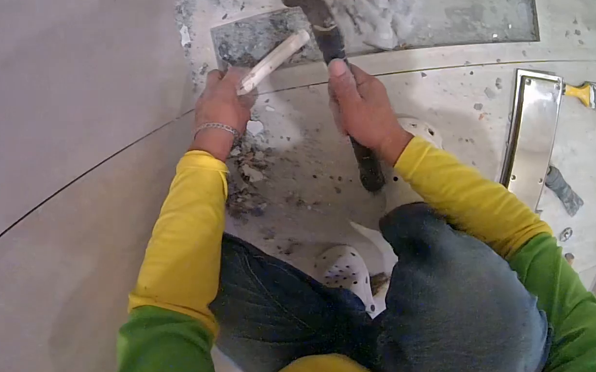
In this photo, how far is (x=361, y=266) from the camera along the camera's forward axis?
622 mm

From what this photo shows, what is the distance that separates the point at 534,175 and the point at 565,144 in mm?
125

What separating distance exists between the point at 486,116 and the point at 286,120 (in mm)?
371

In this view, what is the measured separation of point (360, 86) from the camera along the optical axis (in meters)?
0.325

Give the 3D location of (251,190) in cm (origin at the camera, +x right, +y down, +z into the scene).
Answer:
(-9.6, 1.0, 61.3)

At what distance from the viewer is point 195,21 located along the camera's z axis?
1.534 feet

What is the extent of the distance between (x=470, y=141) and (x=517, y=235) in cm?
25.7

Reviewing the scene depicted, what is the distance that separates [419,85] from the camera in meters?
0.456

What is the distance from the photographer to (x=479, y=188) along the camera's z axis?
30.8 centimetres

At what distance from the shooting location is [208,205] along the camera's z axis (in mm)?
341

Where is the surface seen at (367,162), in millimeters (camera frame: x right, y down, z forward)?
(102, -33, 431)

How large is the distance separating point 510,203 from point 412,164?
133 mm

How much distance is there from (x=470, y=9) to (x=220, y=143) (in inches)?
18.83

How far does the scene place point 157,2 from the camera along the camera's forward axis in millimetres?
409

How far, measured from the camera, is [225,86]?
1.300 ft

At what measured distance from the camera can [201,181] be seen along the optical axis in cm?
33.6

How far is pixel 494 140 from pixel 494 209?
0.817ft

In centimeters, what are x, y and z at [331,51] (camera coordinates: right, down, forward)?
(3.7, -14.7, 30.5)
